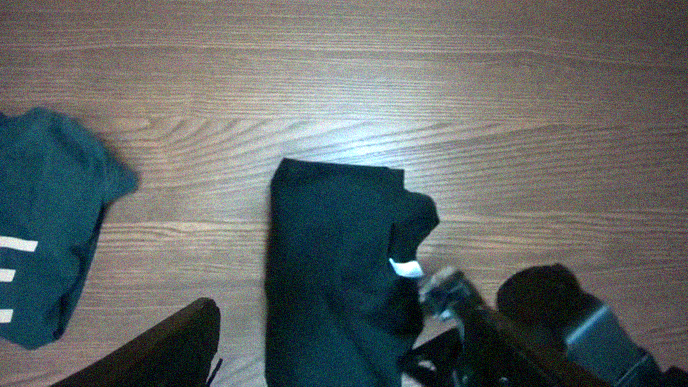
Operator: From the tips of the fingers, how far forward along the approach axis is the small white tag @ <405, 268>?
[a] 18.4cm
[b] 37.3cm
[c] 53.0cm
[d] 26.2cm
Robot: d
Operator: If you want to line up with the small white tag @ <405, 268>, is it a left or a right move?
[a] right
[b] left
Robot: a
